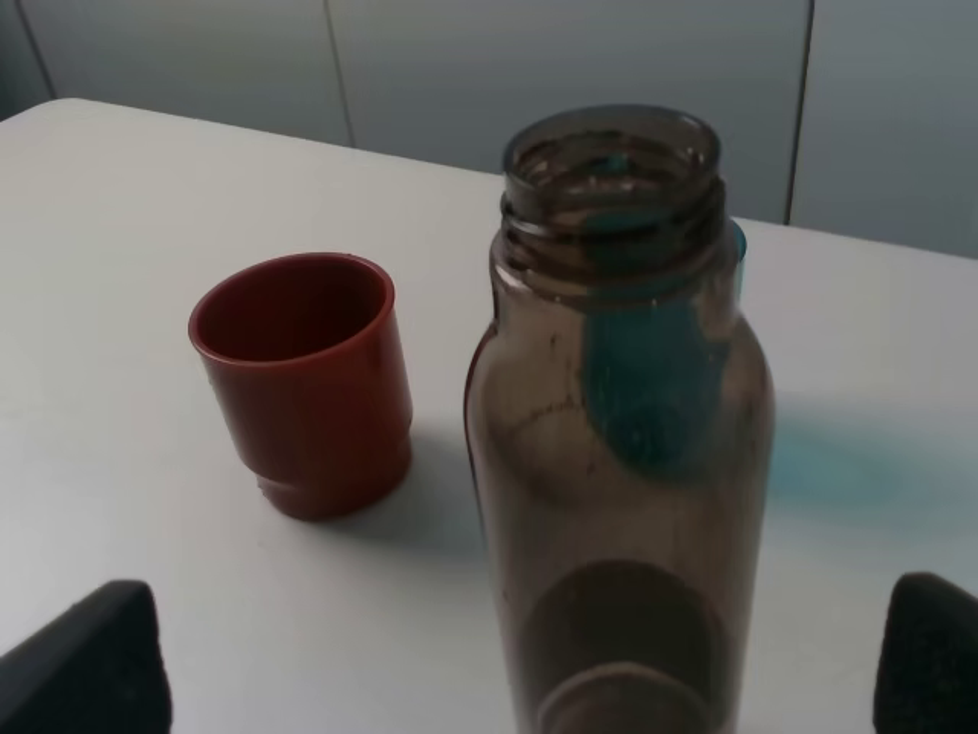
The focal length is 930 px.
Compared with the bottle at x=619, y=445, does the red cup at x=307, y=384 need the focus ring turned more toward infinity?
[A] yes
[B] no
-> A
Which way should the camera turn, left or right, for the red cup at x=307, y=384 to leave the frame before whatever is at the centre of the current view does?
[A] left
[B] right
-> B
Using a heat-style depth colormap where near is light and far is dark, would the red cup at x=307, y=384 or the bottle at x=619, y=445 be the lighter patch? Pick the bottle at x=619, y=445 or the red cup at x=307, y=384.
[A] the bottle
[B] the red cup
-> A
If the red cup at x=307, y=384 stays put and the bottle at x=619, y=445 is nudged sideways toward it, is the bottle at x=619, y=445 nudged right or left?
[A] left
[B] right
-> A
